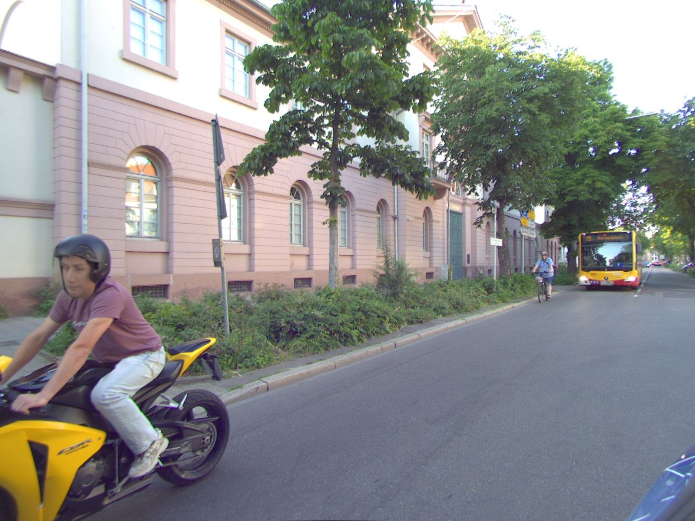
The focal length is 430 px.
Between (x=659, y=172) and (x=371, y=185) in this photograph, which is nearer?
(x=371, y=185)

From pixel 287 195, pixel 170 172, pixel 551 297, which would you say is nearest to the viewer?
pixel 170 172

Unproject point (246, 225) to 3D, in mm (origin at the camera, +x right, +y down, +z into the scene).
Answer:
(-3432, -1147, 14454)

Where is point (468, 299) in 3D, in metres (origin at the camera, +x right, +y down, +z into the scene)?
(3.57, 1.10, 12.83)

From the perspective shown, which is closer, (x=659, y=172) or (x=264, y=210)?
(x=264, y=210)

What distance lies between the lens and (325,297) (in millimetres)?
8682

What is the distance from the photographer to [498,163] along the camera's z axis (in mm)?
17947

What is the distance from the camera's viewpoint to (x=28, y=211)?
9.37m

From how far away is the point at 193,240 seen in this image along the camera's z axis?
12.2 metres

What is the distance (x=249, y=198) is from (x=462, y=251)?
19.7m

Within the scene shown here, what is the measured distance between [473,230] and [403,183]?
22.8m

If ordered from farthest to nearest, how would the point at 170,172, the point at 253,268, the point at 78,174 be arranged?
the point at 253,268 → the point at 170,172 → the point at 78,174

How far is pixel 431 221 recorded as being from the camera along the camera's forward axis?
81.7 ft

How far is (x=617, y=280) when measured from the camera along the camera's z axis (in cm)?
2167

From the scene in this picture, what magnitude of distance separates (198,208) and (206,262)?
5.12 ft

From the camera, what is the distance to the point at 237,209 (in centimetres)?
1442

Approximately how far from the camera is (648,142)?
89.5 feet

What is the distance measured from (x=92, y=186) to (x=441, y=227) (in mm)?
19518

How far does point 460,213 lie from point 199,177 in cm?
2139

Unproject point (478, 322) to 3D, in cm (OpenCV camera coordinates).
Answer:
(325, 148, 1087)

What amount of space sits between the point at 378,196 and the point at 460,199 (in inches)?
430

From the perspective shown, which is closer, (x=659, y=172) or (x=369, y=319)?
(x=369, y=319)

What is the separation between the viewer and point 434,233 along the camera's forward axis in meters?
24.9
